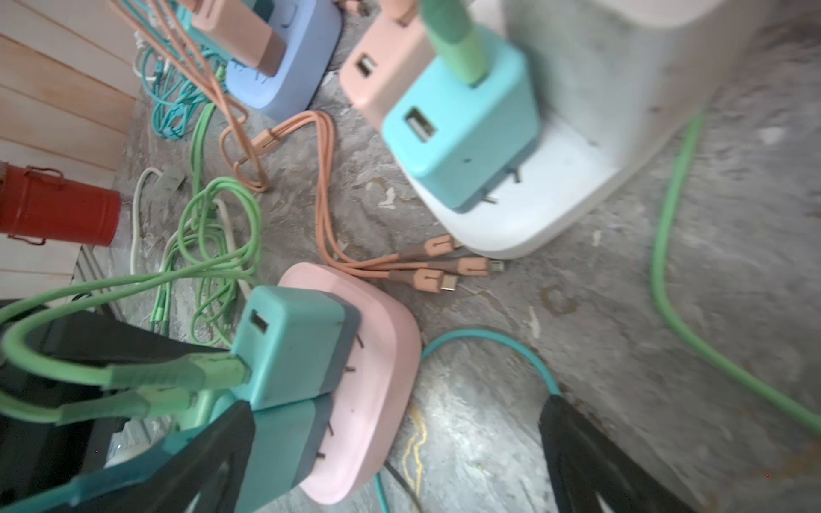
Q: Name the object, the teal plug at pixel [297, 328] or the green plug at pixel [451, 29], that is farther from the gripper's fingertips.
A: green plug
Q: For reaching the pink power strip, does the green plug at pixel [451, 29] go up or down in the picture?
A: down
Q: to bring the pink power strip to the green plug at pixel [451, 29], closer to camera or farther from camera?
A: closer
